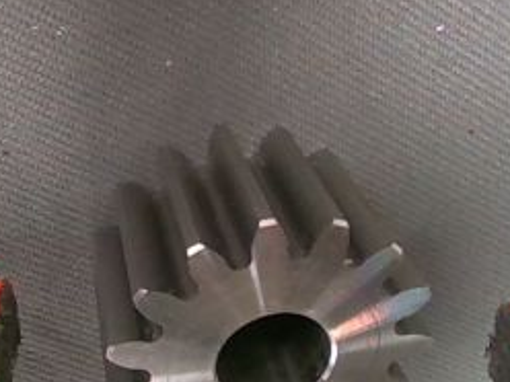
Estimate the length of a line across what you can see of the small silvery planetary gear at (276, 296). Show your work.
Real size ~ 3.9 cm
Endpoints: (101, 316), (418, 280)
Apparent size = sqrt((418 - 101)**2 + (316 - 280)**2) = 319 px
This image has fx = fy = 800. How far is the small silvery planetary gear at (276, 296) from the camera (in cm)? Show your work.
Distance = focal length * real size / apparent size = 800 * 3.9 / 319 = 9.8 cm
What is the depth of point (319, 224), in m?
0.09
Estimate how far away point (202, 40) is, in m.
0.10
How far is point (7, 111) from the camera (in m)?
0.10
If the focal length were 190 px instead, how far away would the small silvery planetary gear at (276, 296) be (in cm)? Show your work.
Distance = focal length * real size / apparent size = 190 * 3.9 / 319 = 2.3 cm
